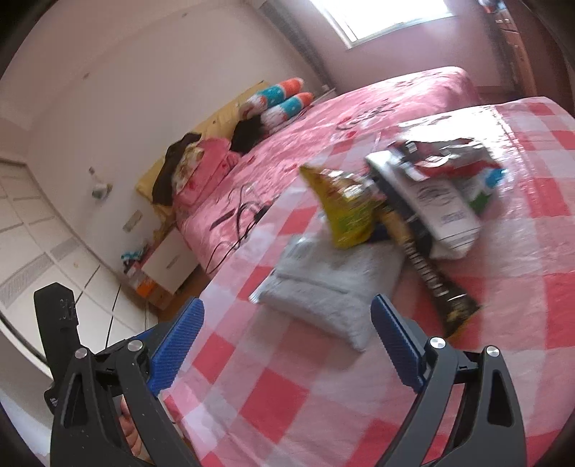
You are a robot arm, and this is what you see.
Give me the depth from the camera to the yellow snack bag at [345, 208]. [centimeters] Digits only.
20.9
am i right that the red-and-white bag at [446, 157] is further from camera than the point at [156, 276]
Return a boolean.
False
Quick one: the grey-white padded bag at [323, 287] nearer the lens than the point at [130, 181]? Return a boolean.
True
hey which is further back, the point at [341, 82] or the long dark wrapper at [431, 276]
point at [341, 82]
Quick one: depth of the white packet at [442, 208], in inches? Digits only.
5.5
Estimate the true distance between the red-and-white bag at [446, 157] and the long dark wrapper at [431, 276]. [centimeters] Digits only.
10.4
